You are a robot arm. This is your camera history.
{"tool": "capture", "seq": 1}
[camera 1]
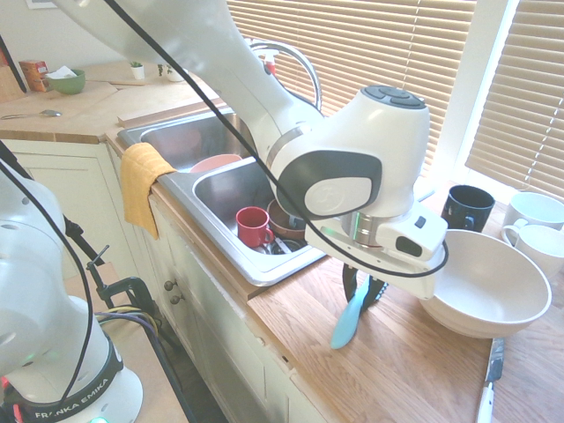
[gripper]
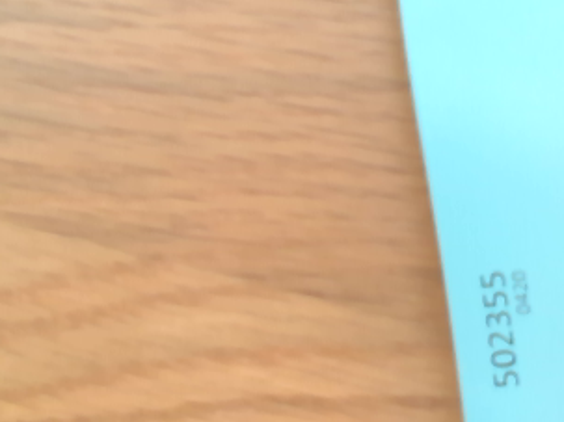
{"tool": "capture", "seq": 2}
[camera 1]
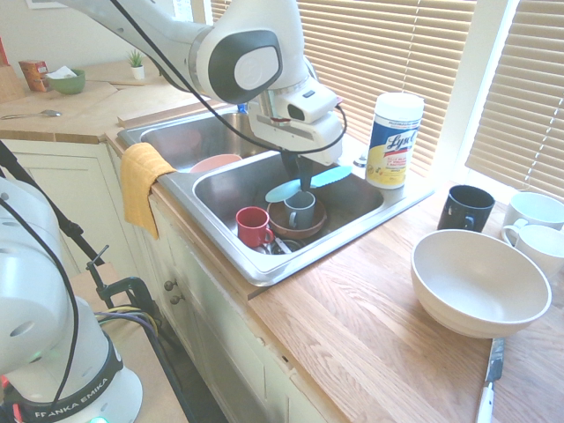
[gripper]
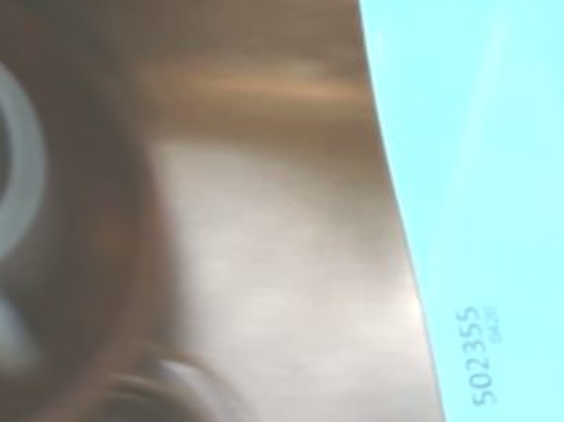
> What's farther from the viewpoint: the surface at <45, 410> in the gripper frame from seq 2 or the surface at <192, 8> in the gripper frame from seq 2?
The surface at <192, 8> in the gripper frame from seq 2
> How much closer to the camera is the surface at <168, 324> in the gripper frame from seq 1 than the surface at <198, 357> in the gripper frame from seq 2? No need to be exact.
28 cm
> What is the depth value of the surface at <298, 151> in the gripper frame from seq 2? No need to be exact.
45 cm
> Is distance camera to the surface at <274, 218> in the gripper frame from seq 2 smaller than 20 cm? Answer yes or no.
No
